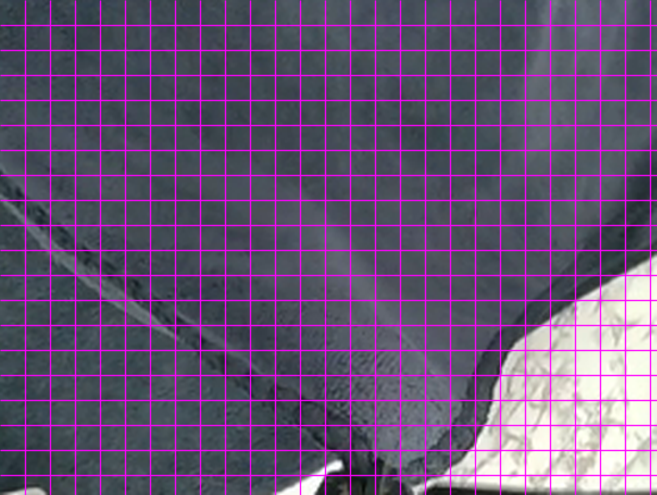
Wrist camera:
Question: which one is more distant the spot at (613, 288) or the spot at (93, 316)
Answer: spot at (613, 288)

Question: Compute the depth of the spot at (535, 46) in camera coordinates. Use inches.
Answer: 12.4

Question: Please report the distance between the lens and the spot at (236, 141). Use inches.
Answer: 10.3

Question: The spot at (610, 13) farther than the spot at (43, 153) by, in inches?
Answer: 4.2

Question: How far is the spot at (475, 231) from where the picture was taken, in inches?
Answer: 12.5

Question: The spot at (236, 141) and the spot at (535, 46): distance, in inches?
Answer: 4.3

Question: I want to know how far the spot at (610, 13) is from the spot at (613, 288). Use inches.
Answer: 4.2

